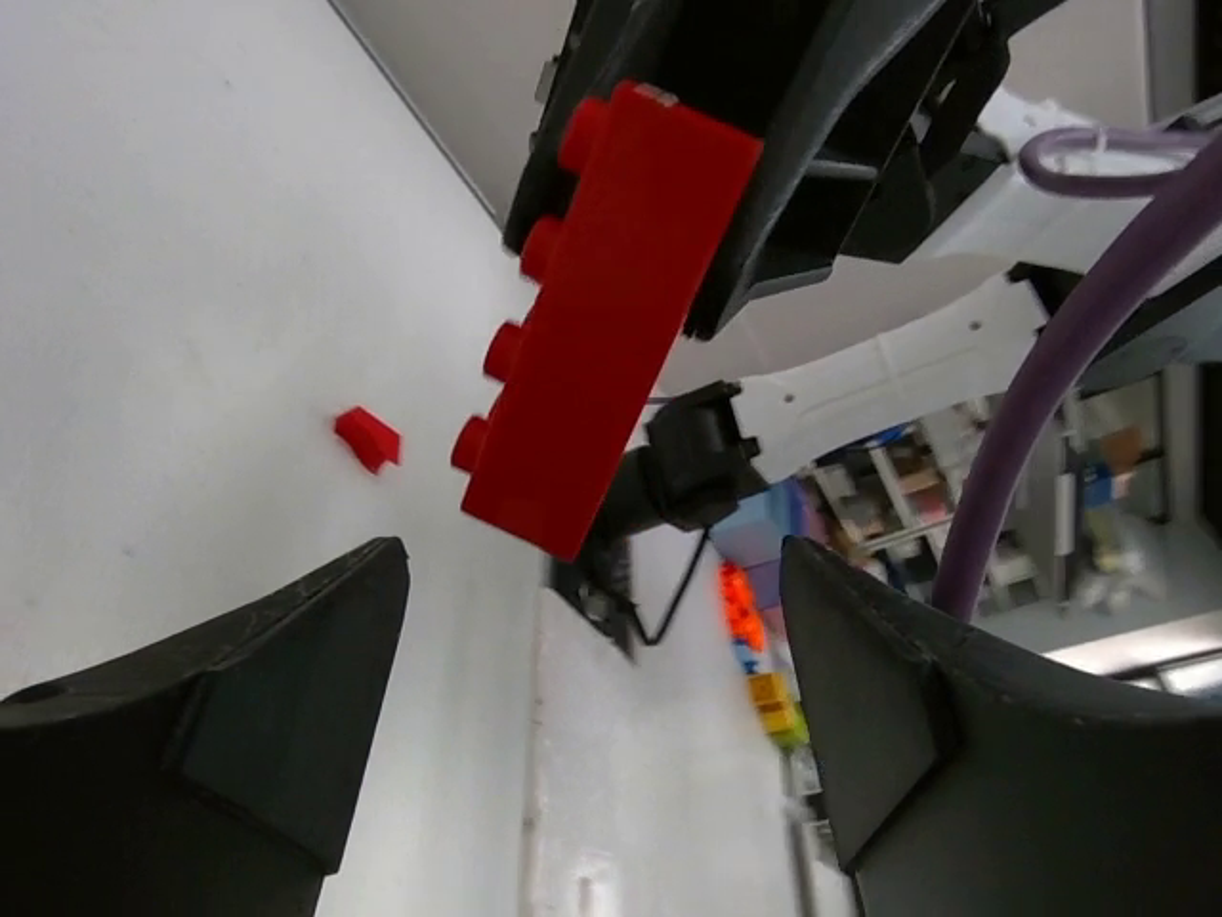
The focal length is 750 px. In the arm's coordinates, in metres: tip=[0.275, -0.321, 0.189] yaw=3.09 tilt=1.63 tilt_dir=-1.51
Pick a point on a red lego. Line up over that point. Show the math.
Red lego: pixel (621, 266)
Going straight down, the gripper lands at: (63, 753)
Error right in the image ~ -0.054 m (measured parallel to the ground, though from here the point appears right of the landing spot)
Error up in the image ~ -0.008 m (measured parallel to the ground, though from here the point appears above the landing spot)
Image right, in the arm's axes = (cos(yaw), sin(yaw)) = (cos(3.09), sin(3.09)) = (-0.999, 0.052)
Image up, in the arm's axes = (-sin(yaw), cos(yaw)) = (-0.052, -0.999)
Move = error right * image right + error up * image up = -0.054 * (-0.999, 0.052) + (-0.008) * (-0.052, -0.999) = (0.054, 0.005) m
Goal = tip + move = (0.275, -0.321) + (0.054, 0.005) = (0.329, -0.316) m
Length of the move = sqrt(0.054**2 + 0.005**2) = 0.054 m
Lined up to begin with (within 0.02 m)? 0.054 >= 0.02, so no
